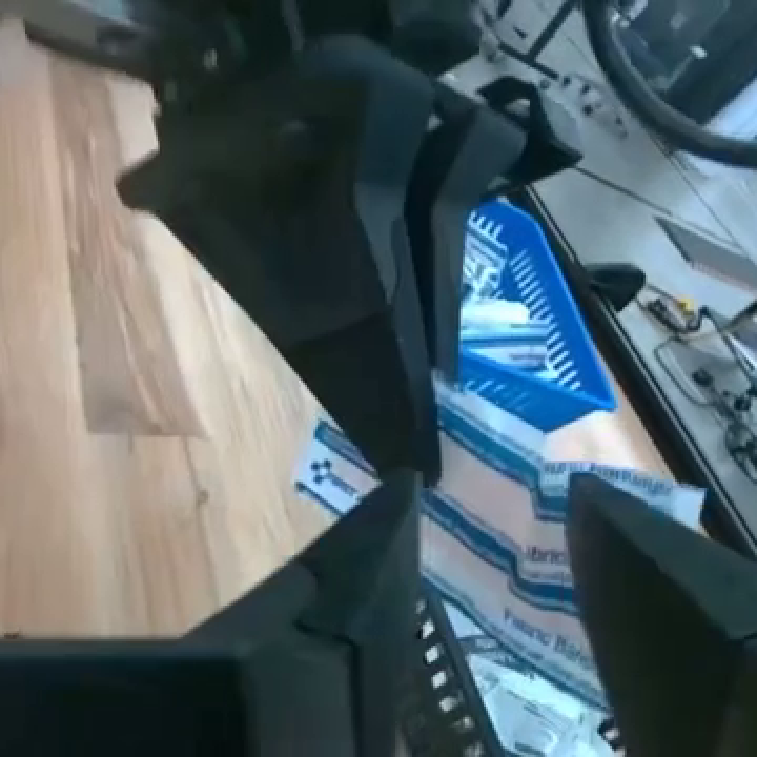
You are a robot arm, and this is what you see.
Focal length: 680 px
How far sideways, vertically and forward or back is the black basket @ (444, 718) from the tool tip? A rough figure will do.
left by 1 cm; down by 11 cm; forward by 6 cm

